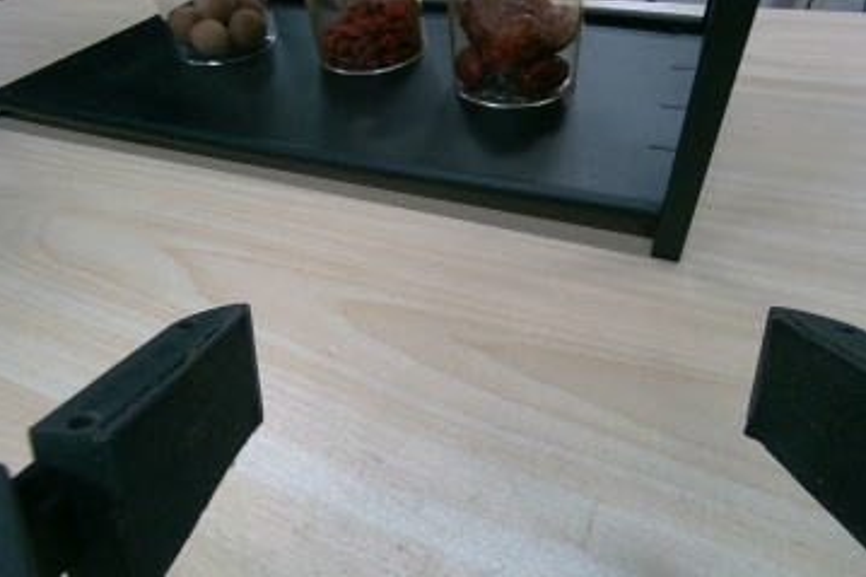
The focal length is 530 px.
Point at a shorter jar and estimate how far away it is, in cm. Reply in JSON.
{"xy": [515, 35], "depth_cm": 23.5}
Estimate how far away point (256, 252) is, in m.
0.208
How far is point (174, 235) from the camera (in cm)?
21.9
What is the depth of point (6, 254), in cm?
21.7
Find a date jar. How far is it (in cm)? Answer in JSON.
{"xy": [365, 27], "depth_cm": 28.2}
